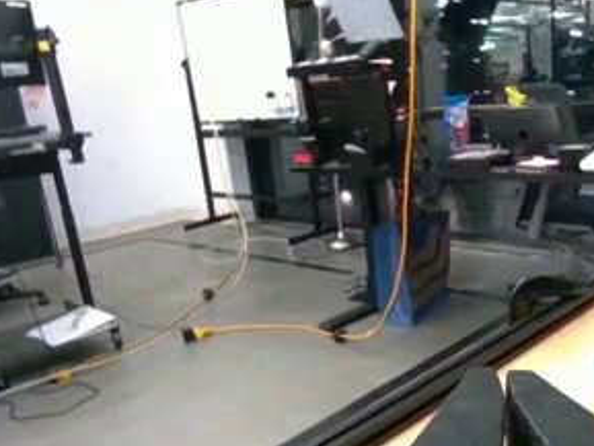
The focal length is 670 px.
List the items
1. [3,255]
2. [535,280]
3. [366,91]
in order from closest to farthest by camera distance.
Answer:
[535,280] < [366,91] < [3,255]

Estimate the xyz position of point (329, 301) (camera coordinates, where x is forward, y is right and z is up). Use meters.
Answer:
(3.683, 0.190, -0.433)

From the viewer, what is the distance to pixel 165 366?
3.156 m

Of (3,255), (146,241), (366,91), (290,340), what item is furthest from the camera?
(146,241)

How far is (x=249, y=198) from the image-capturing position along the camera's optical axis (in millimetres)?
5458

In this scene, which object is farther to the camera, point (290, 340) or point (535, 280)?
point (290, 340)

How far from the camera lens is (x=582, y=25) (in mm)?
3433

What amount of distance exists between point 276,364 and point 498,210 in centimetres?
148.3

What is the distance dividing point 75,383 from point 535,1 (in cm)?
304.4

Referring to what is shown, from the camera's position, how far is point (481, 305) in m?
3.276

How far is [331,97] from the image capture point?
282.6cm

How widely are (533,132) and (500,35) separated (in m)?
1.456

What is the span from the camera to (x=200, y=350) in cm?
329.3

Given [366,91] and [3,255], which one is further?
[3,255]

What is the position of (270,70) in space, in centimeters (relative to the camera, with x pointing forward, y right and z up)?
(449.7, -14.5, 96.8)

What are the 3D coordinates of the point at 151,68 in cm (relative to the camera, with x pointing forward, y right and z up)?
(549.4, -106.9, 115.8)

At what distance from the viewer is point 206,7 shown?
15.986ft

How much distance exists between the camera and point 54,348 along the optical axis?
11.345 ft

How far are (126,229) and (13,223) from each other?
1239 millimetres

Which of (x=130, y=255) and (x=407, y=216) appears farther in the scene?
(x=130, y=255)

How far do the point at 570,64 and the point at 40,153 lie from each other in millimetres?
2702

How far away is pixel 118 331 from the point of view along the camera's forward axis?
355.9 cm

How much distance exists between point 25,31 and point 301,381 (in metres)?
1.867
